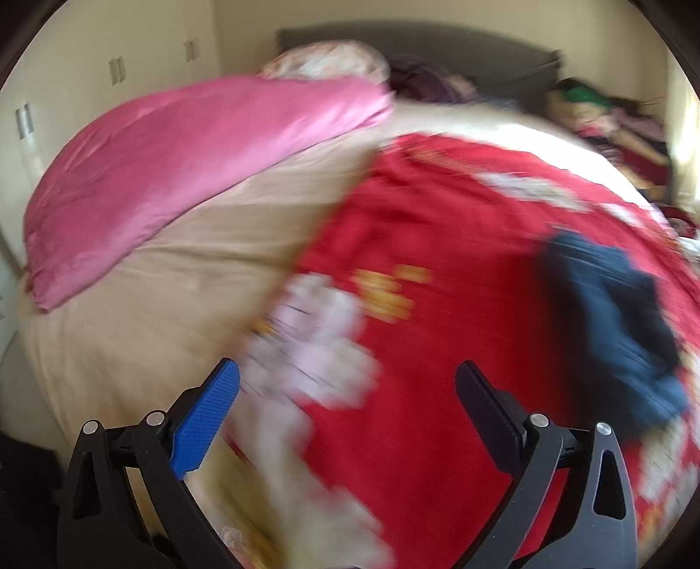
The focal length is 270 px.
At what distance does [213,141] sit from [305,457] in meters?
0.437

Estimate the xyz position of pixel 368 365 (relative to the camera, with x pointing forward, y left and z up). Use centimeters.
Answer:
(16.7, -1.3, -4.9)

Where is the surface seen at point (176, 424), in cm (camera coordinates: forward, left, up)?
(6.2, 5.2, -4.2)

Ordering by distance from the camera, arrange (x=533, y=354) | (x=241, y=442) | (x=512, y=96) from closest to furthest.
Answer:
(x=241, y=442) < (x=533, y=354) < (x=512, y=96)

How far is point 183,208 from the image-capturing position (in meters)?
0.341

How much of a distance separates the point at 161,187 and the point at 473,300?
41.2 cm

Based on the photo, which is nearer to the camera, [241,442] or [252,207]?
[241,442]

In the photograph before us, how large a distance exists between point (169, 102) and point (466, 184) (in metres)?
0.584

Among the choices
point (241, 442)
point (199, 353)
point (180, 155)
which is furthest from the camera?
point (180, 155)

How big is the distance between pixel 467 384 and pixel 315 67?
1.053m

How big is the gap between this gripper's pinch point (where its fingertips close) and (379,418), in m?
0.046

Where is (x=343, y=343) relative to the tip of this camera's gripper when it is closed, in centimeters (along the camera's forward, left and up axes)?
(4.8, 0.2, -0.2)

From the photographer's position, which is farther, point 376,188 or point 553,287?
point 376,188

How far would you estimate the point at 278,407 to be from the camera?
0.456 ft

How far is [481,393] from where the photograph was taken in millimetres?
84

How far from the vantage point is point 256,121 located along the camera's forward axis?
0.394 m

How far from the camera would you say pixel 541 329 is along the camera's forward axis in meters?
0.173

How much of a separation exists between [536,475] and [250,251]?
0.287 meters

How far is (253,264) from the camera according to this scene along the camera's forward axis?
258 millimetres

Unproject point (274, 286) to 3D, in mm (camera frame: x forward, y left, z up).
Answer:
(236, 66, 2)

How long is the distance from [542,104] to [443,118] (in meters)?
1.291

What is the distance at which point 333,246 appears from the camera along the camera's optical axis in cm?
24.3

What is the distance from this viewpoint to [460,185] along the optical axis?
1.047ft

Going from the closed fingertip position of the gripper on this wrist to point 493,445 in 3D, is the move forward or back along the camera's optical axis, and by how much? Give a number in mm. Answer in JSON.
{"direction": "back", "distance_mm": 61}

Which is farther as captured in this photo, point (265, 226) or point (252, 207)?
point (252, 207)

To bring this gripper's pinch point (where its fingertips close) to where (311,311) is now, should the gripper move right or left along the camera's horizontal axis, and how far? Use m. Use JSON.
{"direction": "left", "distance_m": 0.026}

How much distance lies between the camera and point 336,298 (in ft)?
0.672
